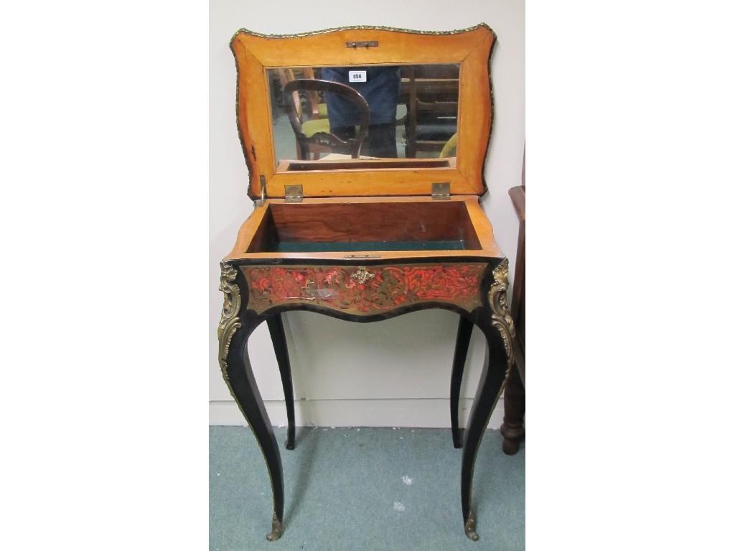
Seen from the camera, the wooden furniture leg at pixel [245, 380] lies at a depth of 1.61 metres.
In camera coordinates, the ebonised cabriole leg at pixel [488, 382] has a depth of 1.62 metres.
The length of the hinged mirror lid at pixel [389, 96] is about 0.61 metres.
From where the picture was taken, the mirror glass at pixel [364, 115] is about 1.78 metres away.
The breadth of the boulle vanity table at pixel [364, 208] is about 0.54 metres.
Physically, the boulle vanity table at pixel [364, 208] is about 1.23 metres in length.
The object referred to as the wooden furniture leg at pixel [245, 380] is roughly 0.60 metres long.
